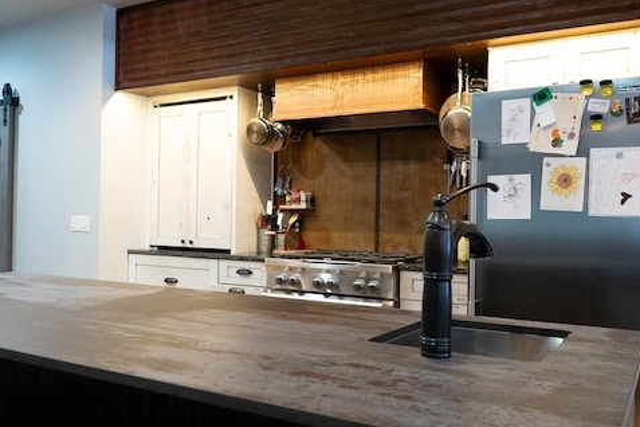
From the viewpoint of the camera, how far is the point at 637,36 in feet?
8.58

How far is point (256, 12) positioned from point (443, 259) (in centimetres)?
285

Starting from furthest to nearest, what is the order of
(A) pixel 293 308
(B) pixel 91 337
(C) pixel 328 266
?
1. (C) pixel 328 266
2. (A) pixel 293 308
3. (B) pixel 91 337

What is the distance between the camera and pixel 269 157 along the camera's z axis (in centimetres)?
430

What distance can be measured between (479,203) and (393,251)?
1.19m

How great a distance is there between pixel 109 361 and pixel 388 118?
113 inches

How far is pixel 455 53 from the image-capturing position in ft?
10.3

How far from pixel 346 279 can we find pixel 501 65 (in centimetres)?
139

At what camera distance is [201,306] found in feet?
5.90

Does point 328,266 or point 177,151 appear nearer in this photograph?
point 328,266

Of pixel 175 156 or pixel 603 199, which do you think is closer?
pixel 603 199

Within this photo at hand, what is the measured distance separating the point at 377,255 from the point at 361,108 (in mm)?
904

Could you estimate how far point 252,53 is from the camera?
364 centimetres

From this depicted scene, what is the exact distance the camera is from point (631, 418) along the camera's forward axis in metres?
1.20

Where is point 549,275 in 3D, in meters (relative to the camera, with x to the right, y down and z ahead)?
(1.01, 0.27, 2.53)

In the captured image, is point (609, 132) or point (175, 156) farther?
point (175, 156)

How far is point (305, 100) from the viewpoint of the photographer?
12.1 feet

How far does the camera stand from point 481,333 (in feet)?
5.04

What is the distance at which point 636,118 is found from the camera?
2.40m

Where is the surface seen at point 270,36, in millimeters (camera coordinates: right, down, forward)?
(-300, -1070, 3562)

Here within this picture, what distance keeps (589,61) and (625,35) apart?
0.18 m

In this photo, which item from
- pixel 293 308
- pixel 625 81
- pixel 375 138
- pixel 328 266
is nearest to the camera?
pixel 293 308

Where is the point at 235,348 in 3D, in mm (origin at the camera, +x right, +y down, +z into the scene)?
(-176, 281, 1219)
